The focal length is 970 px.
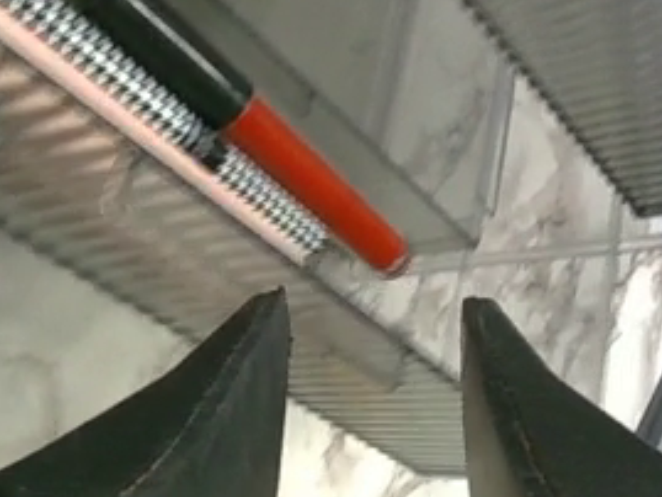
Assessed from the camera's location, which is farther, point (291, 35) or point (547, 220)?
point (547, 220)

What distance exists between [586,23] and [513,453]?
127 millimetres

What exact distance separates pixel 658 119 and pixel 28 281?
0.15m

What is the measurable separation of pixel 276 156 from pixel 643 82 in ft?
0.27

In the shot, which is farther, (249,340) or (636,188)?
(636,188)

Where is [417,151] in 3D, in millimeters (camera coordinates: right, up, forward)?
(34, 39, 379)

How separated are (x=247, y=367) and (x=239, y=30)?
0.694ft

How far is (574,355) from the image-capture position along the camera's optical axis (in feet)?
1.54

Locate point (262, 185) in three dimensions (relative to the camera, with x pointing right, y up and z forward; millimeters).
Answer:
(-14, 13, 205)

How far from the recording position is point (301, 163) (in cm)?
21.1

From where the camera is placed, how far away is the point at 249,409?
11.0cm

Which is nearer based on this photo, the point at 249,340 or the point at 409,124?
the point at 249,340

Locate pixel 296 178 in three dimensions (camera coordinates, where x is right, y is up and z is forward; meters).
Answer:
(-0.007, 0.015, 0.211)

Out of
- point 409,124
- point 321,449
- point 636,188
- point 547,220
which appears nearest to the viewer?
point 636,188

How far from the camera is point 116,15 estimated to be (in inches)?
7.00

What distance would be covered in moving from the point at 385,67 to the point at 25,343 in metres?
0.18

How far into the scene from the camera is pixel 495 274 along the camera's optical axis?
0.42 meters

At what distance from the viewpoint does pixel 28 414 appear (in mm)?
239

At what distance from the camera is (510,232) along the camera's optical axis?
433 mm

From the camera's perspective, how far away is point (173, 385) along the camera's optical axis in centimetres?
10.8

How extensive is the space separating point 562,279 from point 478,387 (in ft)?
1.23

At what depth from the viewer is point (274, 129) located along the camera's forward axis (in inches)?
8.05

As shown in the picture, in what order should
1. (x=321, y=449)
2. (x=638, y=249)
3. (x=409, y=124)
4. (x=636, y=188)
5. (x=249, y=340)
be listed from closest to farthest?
(x=249, y=340)
(x=636, y=188)
(x=321, y=449)
(x=409, y=124)
(x=638, y=249)
